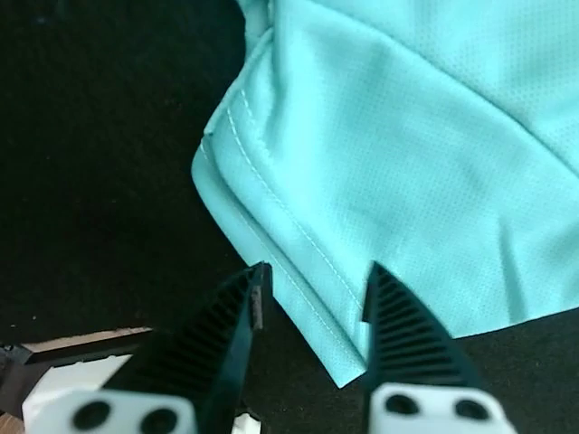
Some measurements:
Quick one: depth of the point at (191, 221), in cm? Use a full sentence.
The point at (191, 221) appears at a camera distance of 15.4 cm.

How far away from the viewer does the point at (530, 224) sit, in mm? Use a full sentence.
The point at (530, 224) sits 143 mm from the camera.

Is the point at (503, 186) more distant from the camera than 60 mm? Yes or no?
Yes.

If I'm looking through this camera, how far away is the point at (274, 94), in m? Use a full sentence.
Along the camera's viewing axis, the point at (274, 94) is 0.130 m out.

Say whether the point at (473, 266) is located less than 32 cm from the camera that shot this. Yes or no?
Yes.

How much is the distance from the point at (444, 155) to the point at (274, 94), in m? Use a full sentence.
The direct distance between the point at (444, 155) and the point at (274, 94) works out to 0.059 m.

